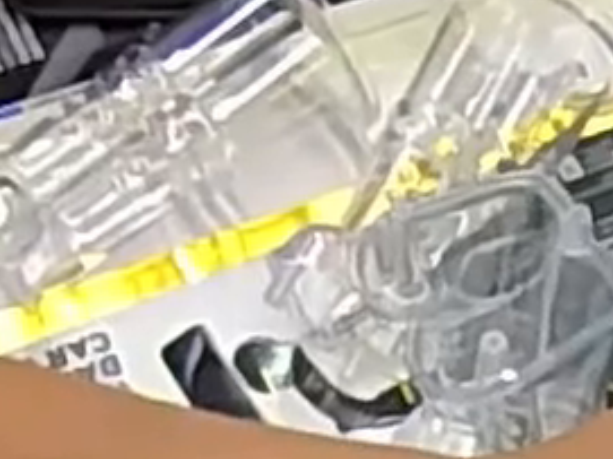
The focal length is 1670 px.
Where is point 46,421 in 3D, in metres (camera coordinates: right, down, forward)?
(-0.050, 0.038, 0.337)

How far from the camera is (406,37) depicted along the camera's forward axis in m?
0.58

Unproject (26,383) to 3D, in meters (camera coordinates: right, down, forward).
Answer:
(-0.058, 0.032, 0.358)

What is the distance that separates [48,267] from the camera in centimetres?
51.6

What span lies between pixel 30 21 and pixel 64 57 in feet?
0.07

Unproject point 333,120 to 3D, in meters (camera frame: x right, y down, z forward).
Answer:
(0.009, -0.035, 0.541)

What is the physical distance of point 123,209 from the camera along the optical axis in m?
0.52

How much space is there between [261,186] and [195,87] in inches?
1.71

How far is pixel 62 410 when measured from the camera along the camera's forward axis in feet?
1.11

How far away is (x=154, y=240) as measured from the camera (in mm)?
528

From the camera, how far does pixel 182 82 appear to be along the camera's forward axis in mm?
518

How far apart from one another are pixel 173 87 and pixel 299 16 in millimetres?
48

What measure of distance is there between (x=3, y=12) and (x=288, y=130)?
12.1 cm

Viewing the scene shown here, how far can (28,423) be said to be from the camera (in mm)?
339

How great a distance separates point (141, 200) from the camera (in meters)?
0.52

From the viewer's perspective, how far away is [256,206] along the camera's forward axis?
21.54 inches
